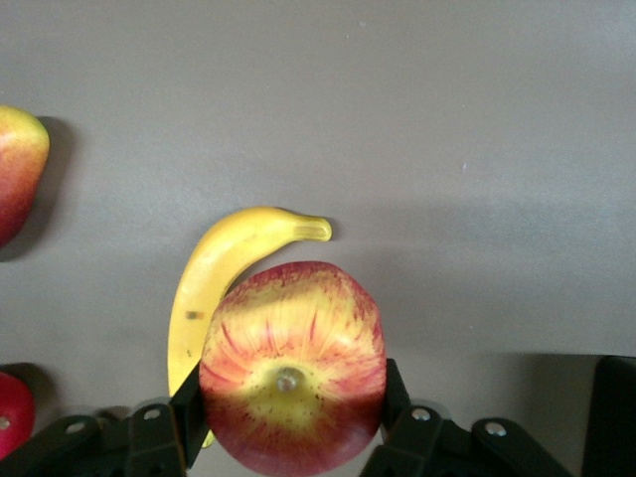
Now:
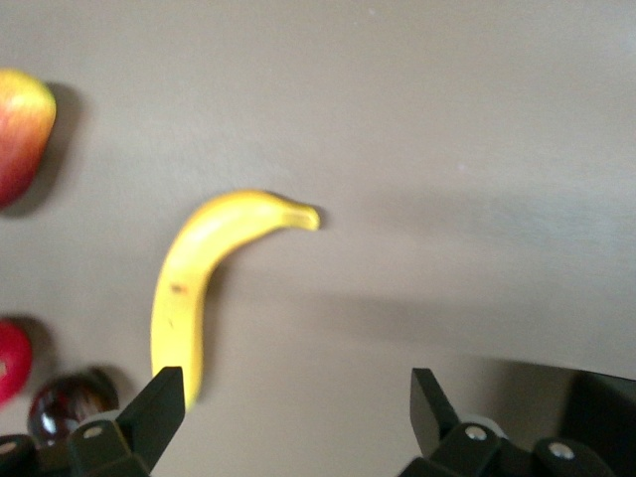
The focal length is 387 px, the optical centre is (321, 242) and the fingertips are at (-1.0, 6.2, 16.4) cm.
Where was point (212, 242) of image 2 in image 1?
[225, 264]
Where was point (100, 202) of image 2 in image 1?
[101, 234]
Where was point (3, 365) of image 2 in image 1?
[4, 419]
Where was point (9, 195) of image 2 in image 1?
[5, 234]
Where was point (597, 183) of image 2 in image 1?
[599, 177]
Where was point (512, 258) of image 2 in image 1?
[523, 253]
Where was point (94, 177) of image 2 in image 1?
[93, 209]
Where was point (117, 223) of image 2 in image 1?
[120, 255]
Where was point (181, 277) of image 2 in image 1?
[196, 302]
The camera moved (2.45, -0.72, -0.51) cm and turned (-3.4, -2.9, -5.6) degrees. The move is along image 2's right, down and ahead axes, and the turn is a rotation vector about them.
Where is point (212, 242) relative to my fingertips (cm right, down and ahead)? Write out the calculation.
Match in image 1: (225, 264)
Lens distortion: small
Corrected for the turn = (225, 264) rotated by (3.4, 2.9, 5.6) degrees = (245, 233)
Shift in x = 245 − 212 = 33 px
Pixels from centre = 245 − 321 = -76 px
Depth = (focal length × move right − pixels from centre × move ahead) / shift = (387 × 2.45 − (-76) × (-0.51)) / 33 = (948.15 − 38.76) / 33 = 909.39 / 33 = 27.6 cm
Right of the camera = (x − centre x) × depth / focal length = (212 − 321) × 27.6 / 387 = -7.8 cm
Down from the camera = (y − centre y) × depth / focal length = (242 − 242) × 27.6 / 387 = 0.0 cm
From the fingertips = (right, down, depth) − fingertips = (-7.8, 0.0, 27.6) − (-1.0, 6.2, 16.4) = (-6.8, -6.2, 11.2) cm
Is that point where the fingertips would close? no
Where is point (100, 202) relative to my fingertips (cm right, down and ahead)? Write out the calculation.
Match in image 1: (101, 234)
Lens distortion: small
Corrected for the turn = (101, 234) rotated by (3.4, 2.9, 5.6) degrees = (128, 191)
Shift in x = 128 − 100 = 28 px
Pixels from centre = 128 − 321 = -193 px
Depth = (focal length × move right − pixels from centre × move ahead) / shift = (387 × 2.45 − (-193) × (-0.51)) / 28 = (948.15 − 98.43) / 28 = 849.72 / 28 = 30.3 cm
Right of the camera ≈ -17.4 cm
Down from the camera ≈ -3.2 cm
From the fingertips = (right, down, depth) − fingertips = (-17.4, -3.2, 30.3) − (-1.0, 6.2, 16.4) = (-16.4, -9.4, 13.9) cm
Is that point where the fingertips would close? no
